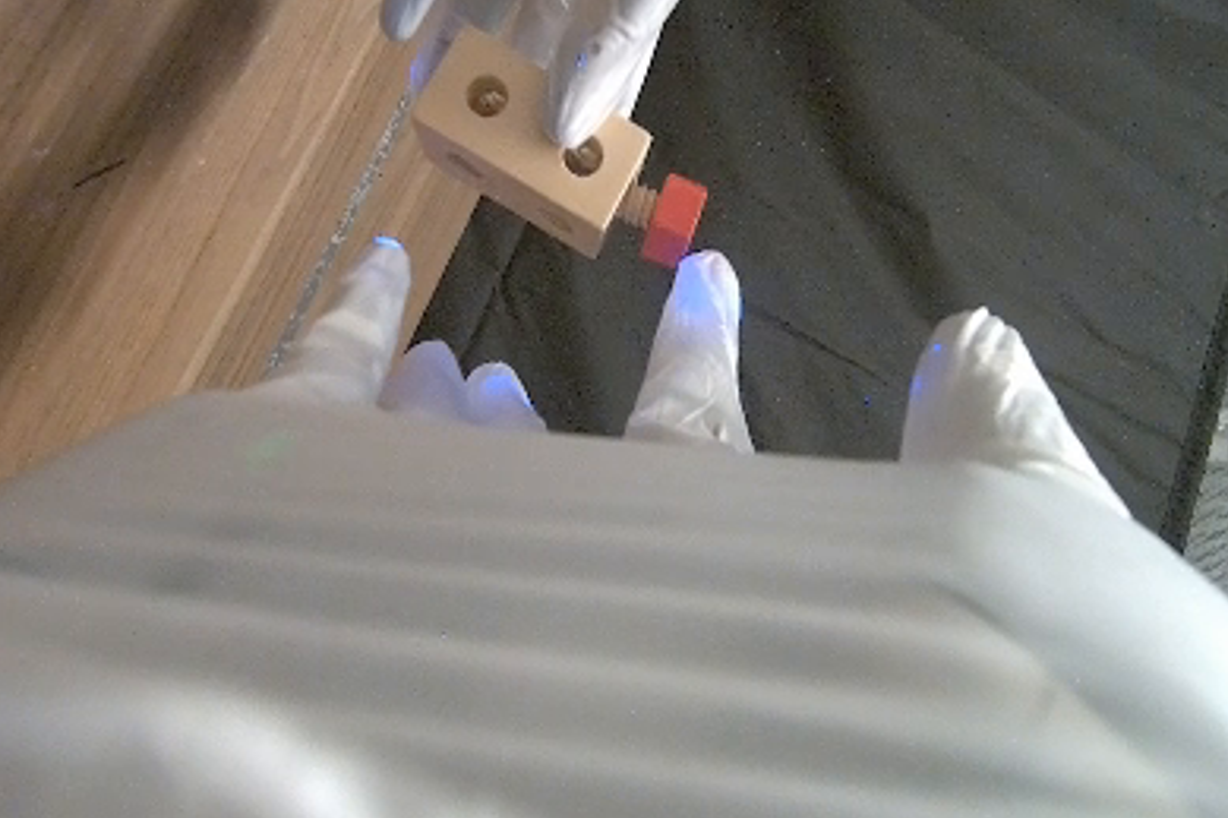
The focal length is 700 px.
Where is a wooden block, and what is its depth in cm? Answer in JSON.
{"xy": [490, 146], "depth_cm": 19.4}
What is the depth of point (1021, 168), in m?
0.800
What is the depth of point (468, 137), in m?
0.194
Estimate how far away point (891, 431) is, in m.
0.726
